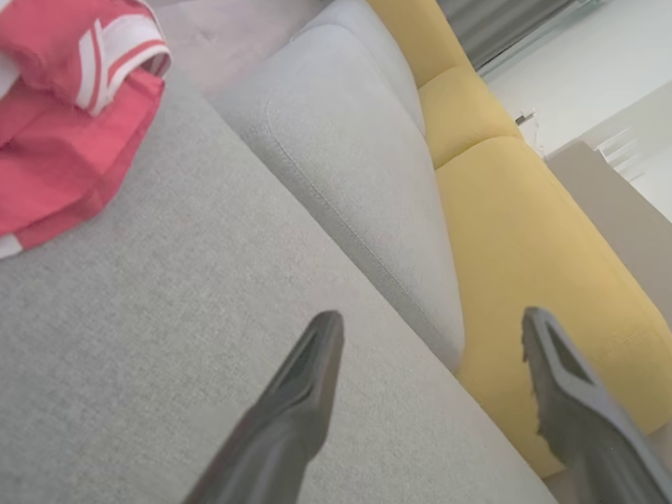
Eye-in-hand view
* **range offset pixel (483, 97) behind the jersey located at (9, 87) (feet):** 5.9
* **distance pixel (238, 332) to the jersey located at (9, 87) (feet):** 0.5
* **depth reading for pixel (428, 139) (feet):** 6.4
* **depth reading for pixel (416, 9) (feet):** 8.6
* **nearer of pixel (180, 374) and pixel (474, 4):** pixel (180, 374)
* **farther one between pixel (164, 3) and pixel (238, 332):** pixel (164, 3)
